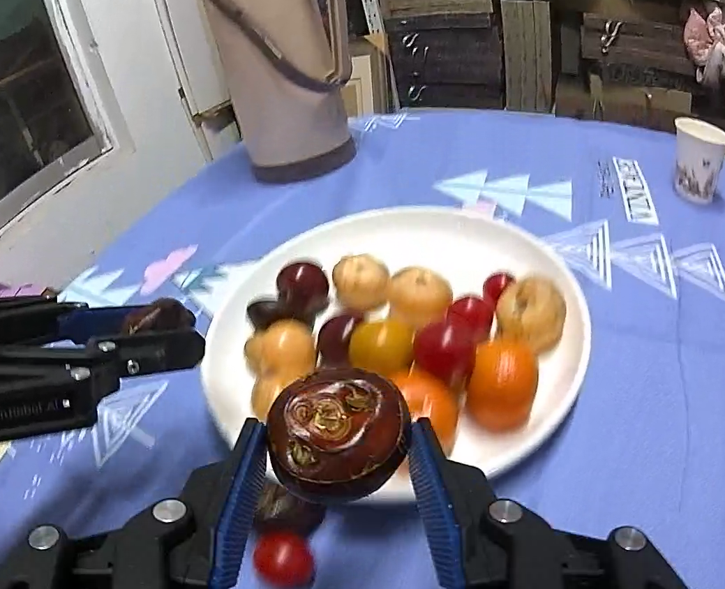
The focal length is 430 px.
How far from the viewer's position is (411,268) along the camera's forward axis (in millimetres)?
300

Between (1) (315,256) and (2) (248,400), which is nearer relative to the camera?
(2) (248,400)

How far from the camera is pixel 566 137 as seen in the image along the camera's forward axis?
0.55m

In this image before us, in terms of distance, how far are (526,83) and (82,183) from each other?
151.7 centimetres

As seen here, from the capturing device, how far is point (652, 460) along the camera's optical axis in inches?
7.50

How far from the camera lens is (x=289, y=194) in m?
0.54

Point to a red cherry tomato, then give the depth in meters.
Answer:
[281, 557], 0.170 meters

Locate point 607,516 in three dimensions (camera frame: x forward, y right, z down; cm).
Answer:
(17.5, 13.0, 11.2)

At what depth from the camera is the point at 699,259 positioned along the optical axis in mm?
307

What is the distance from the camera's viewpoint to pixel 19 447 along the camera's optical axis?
0.27 m

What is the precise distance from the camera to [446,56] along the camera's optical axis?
1.28 m

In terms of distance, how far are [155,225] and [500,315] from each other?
490mm

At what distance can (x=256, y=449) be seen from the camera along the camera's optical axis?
4.09 inches

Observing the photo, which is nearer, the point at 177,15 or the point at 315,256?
the point at 315,256

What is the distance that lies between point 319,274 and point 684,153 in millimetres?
427

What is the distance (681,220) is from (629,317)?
18.5 cm

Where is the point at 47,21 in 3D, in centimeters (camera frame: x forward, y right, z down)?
(95.7, -106.0, -98.6)
